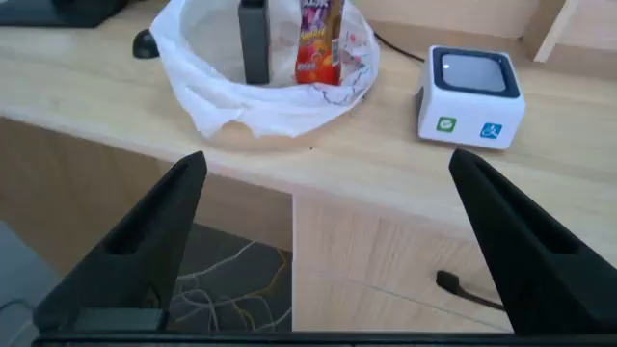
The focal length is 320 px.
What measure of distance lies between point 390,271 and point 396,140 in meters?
0.15

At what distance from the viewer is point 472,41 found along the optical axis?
0.56 meters

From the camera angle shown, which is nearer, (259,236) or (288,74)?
(288,74)

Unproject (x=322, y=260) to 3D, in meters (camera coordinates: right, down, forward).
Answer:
(0.020, 0.107, 0.382)

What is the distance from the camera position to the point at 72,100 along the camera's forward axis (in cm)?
39.9

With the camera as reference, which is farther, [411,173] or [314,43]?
[314,43]

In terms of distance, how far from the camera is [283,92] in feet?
1.22

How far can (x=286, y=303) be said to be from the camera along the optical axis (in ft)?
3.77

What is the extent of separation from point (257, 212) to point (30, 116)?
91.9cm

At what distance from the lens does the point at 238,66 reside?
17.53 inches

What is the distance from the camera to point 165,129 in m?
0.36

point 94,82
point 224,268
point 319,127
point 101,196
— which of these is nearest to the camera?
point 319,127

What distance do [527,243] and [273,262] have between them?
123.9cm

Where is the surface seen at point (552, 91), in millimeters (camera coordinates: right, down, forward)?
(349, -116, 441)

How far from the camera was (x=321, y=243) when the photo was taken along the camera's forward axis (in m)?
0.35

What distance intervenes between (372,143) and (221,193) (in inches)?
38.73

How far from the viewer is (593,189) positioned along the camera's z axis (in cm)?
30.8

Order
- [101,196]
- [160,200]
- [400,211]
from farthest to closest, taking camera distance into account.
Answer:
[101,196], [400,211], [160,200]

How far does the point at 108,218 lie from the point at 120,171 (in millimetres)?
169

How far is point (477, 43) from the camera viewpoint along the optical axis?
55.7 cm

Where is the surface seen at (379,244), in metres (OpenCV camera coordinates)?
(0.074, 0.073, 0.321)

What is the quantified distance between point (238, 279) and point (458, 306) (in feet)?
3.29

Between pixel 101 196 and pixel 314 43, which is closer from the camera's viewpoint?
pixel 314 43
